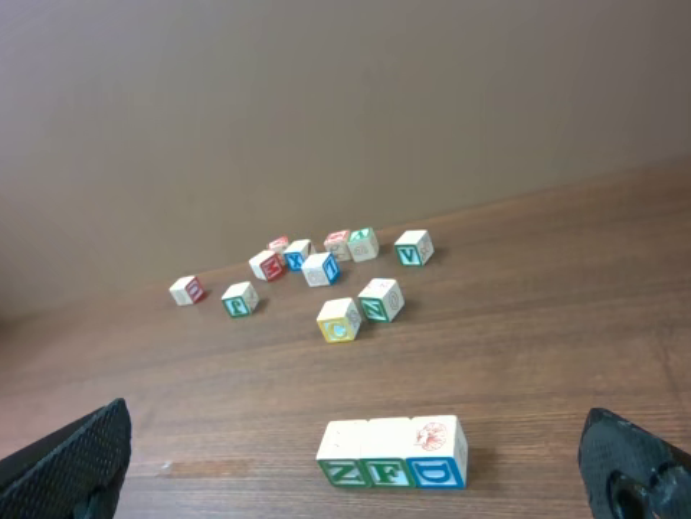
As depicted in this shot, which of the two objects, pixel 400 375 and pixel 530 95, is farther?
pixel 530 95

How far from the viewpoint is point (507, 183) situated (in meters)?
0.585

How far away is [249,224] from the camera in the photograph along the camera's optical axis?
711mm

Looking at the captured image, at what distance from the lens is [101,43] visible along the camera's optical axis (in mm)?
620

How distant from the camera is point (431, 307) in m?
0.445

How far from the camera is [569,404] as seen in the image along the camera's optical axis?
0.297 m

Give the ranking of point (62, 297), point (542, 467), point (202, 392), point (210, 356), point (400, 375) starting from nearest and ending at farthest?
1. point (542, 467)
2. point (400, 375)
3. point (202, 392)
4. point (210, 356)
5. point (62, 297)

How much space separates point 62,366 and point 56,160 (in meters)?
0.322

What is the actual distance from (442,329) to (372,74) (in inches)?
12.78

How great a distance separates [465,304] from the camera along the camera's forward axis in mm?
429

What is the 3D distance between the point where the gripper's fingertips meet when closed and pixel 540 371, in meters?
0.275

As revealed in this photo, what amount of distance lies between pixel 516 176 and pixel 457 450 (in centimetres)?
40.2

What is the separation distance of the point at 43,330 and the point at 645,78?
3.132 ft

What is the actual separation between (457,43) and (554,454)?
1.427ft

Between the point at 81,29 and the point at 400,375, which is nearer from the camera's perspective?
the point at 400,375

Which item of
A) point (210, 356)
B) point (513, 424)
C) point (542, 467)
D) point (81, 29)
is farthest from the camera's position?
point (81, 29)

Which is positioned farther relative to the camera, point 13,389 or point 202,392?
point 13,389

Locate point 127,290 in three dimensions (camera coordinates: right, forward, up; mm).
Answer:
(-384, 829, -55)

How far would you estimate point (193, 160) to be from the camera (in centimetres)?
67.8

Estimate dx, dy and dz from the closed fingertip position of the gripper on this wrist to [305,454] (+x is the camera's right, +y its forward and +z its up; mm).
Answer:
(-31, 250, -109)

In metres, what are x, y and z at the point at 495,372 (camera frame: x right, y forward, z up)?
(0.112, 0.344, -0.084)

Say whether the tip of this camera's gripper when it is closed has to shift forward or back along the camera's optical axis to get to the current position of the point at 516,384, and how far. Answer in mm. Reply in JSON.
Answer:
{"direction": "forward", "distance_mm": 232}

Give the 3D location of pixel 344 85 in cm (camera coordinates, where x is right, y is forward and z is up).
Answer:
(0.0, 57.4, 21.4)

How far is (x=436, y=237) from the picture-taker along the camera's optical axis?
0.568 m

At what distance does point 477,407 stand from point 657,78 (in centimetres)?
41.6

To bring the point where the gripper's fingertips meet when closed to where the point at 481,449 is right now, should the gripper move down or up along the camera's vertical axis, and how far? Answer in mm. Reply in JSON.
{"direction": "down", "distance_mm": 85}

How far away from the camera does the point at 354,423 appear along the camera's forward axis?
312mm
